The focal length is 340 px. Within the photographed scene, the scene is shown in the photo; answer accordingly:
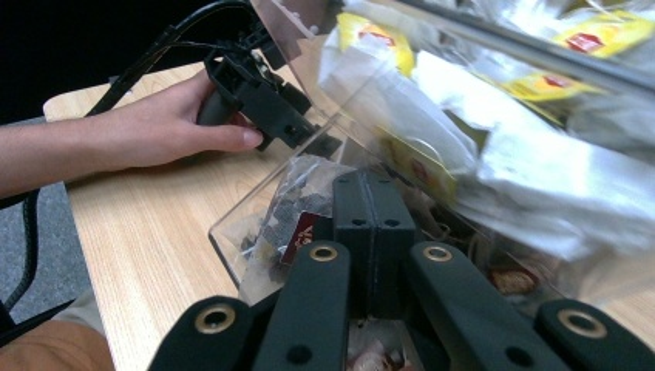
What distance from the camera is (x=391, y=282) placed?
83 mm

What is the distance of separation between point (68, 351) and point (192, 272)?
10.5 cm

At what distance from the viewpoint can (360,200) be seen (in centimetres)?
9.5

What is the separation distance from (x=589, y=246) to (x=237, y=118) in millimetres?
277

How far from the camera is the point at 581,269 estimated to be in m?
0.086

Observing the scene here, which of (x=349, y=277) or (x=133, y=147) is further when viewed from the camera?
(x=133, y=147)

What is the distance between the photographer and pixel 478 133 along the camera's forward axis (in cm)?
8.8

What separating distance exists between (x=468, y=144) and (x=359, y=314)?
52 mm

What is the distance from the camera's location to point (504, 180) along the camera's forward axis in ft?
0.262

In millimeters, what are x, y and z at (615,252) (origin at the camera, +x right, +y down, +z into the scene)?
(67, 16, 77)

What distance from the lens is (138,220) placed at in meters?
0.268

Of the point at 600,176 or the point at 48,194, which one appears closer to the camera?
the point at 600,176

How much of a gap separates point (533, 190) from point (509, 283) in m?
0.073

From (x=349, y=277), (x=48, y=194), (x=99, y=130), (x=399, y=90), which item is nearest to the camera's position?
(x=349, y=277)

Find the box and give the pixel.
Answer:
(255, 209)

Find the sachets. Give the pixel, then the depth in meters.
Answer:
(510, 163), 0.081 meters

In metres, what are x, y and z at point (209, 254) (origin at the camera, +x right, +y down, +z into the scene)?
(-0.088, 0.052, 0.250)

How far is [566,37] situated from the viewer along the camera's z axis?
11.3cm

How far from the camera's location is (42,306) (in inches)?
33.10
